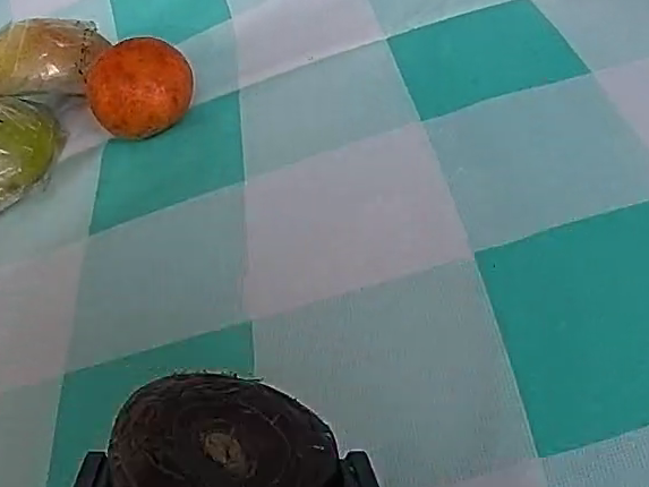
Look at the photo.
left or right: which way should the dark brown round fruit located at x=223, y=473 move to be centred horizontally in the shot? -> right
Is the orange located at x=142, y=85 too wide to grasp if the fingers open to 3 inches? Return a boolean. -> False
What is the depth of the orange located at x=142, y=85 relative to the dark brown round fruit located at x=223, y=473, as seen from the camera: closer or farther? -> farther
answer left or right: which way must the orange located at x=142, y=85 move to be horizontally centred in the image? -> right
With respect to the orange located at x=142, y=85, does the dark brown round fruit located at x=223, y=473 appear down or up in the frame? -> down
